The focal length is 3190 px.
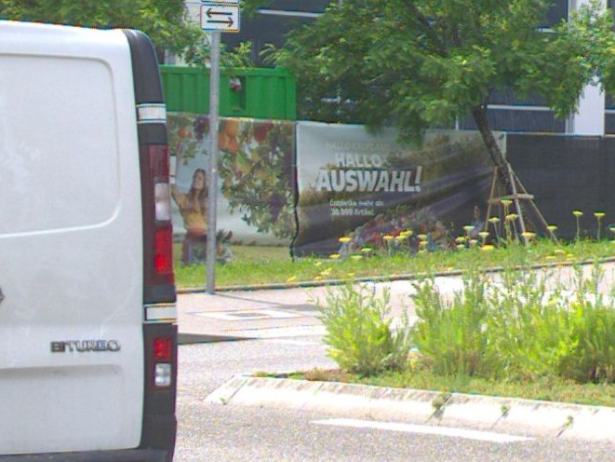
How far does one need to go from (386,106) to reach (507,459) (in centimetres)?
2221

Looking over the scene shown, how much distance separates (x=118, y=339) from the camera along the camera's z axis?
10.8 metres

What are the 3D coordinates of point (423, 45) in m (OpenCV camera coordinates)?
(1.34, -2.12, 36.70)

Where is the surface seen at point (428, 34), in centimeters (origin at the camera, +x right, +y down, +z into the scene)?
(140, -225, 3689)

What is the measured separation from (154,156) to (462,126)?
25123mm

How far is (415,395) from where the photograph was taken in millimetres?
17633

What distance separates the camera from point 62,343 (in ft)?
35.0

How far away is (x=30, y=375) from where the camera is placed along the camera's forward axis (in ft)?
34.8

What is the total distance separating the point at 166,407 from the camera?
10.9 m

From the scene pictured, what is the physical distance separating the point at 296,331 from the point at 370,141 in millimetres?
12645

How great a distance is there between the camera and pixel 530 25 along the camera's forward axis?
3908cm

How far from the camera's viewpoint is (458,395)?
17641 millimetres

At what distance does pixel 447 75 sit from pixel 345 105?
1646mm

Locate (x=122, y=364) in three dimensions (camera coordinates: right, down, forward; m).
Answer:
(-0.62, 0.44, 10.73)

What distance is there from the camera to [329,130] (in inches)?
1441

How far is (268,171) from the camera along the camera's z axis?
118 ft
